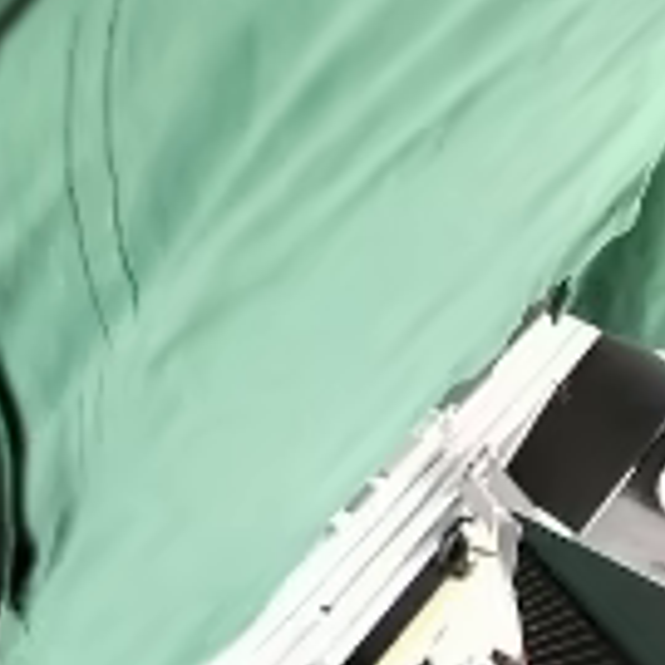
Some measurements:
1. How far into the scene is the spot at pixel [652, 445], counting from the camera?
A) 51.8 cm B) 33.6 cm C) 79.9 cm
C) 79.9 cm
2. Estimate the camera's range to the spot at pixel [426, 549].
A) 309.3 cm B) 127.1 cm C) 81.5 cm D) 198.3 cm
C) 81.5 cm
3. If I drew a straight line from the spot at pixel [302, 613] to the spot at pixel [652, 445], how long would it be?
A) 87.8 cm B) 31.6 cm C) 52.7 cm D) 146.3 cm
B) 31.6 cm
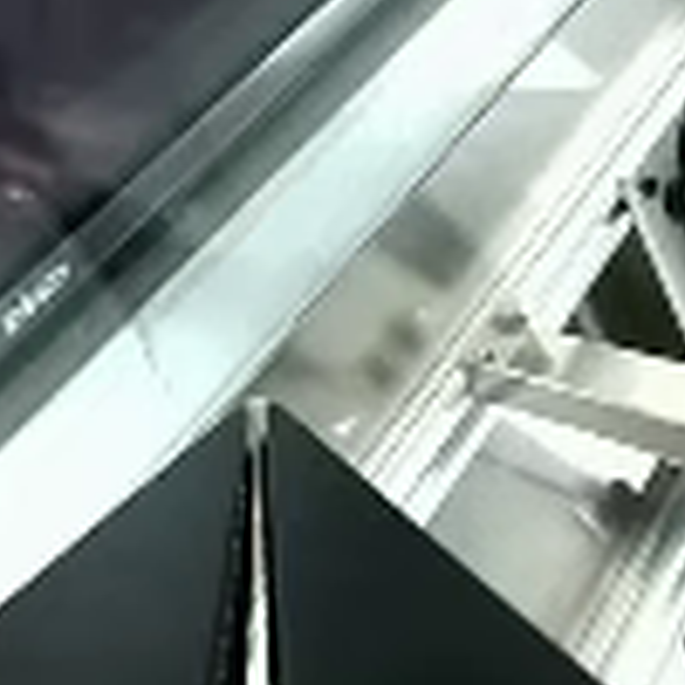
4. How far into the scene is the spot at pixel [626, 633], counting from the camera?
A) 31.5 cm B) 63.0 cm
B) 63.0 cm
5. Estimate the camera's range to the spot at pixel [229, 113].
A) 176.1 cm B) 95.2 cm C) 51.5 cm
C) 51.5 cm
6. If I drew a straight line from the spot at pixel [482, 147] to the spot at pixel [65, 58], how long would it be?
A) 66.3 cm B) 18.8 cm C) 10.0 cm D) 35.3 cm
B) 18.8 cm
